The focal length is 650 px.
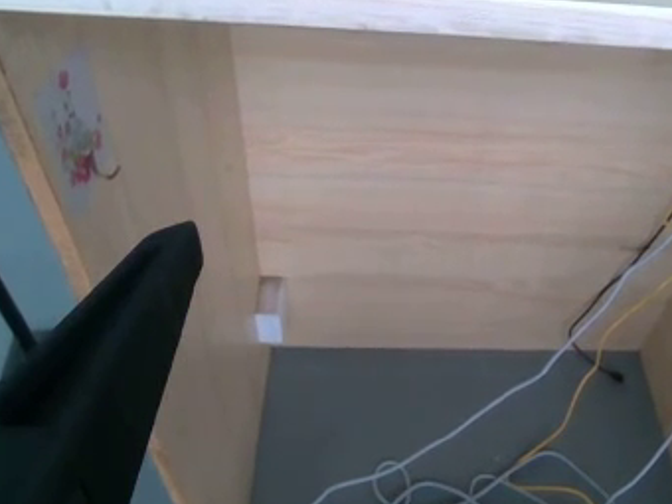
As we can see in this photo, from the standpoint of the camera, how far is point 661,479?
110.7 centimetres

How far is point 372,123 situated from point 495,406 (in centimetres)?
59.6

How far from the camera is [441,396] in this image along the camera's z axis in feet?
3.98

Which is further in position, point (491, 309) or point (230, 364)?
point (491, 309)

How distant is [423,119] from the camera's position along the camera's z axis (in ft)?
2.97

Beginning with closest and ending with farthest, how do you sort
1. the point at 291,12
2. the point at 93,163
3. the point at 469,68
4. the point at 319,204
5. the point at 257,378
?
the point at 291,12
the point at 93,163
the point at 469,68
the point at 319,204
the point at 257,378

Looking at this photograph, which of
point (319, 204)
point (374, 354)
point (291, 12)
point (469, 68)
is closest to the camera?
point (291, 12)

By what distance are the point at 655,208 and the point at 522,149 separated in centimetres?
26.0

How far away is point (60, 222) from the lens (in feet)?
1.31

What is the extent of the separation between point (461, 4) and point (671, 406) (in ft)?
3.61

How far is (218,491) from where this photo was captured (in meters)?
0.84

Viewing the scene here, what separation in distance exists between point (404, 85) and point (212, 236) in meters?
0.32

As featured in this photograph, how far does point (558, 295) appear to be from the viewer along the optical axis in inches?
45.84

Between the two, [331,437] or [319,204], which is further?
[331,437]

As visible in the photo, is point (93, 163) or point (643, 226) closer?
point (93, 163)

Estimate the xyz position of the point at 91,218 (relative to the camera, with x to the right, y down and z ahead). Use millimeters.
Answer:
(-152, -21, 437)

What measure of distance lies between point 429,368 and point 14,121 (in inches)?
39.59

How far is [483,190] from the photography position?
0.99 m

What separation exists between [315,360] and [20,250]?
26.68 inches

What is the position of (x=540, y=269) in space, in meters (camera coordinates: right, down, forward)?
(0.356, 0.032, 1.116)

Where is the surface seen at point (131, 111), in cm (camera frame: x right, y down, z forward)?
(-14.6, -10.1, 50.0)

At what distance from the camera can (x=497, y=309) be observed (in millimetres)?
1197

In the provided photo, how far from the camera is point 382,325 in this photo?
123.8 cm
